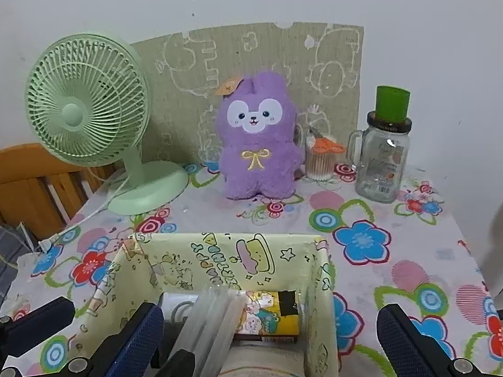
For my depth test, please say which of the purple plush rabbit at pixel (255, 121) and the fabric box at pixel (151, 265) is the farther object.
purple plush rabbit
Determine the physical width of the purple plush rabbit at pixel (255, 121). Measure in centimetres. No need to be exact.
12
